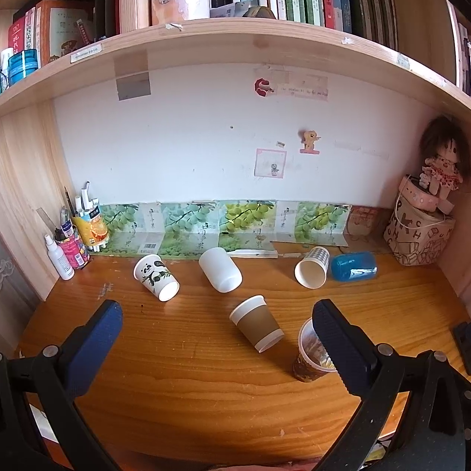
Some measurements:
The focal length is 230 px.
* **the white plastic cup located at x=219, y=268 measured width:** 6.4 centimetres
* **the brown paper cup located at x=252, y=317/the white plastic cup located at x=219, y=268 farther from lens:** The white plastic cup
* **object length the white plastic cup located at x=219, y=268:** 10.1 centimetres
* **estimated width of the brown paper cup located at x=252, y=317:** 5.8 centimetres
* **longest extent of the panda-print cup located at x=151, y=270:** 10.4 centimetres
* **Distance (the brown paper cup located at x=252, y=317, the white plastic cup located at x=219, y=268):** 13.7 centimetres
